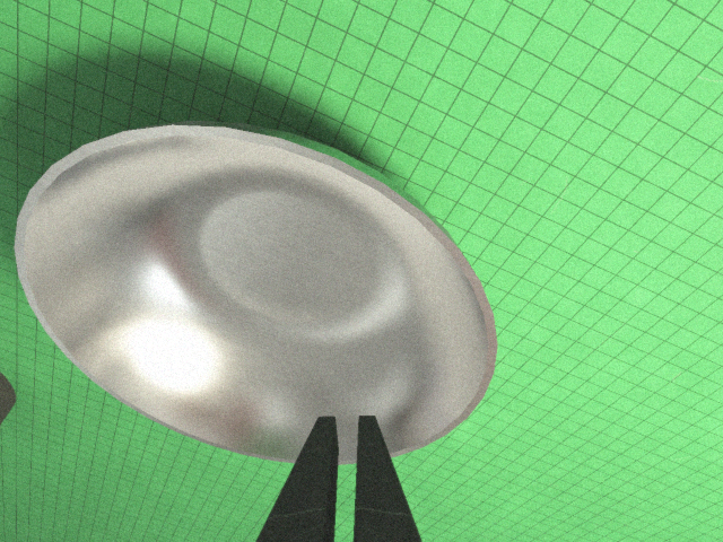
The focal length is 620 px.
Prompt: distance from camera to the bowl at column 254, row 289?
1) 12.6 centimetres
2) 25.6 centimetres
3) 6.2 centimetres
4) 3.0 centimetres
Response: 2

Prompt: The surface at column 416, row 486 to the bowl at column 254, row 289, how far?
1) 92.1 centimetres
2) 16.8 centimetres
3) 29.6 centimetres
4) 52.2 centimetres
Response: 2

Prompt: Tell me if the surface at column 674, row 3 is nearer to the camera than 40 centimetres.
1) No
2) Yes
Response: 2

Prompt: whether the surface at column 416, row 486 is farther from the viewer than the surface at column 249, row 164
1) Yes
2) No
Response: 1

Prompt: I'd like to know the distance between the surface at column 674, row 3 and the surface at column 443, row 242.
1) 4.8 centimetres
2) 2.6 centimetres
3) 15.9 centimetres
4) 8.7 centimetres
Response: 4

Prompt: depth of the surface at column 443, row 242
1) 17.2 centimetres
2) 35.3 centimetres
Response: 1

